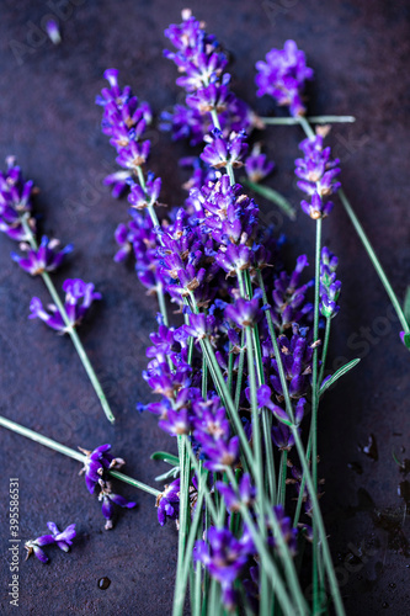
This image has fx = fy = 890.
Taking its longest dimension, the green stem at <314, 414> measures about 4.2 in.
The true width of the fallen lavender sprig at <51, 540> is 0.4 in.
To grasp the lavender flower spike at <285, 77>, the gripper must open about 0.8 in.
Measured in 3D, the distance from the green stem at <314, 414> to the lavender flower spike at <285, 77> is 4.7 in.
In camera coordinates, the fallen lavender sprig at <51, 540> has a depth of 10.6 in.
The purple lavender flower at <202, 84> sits 10.7 in from the camera.
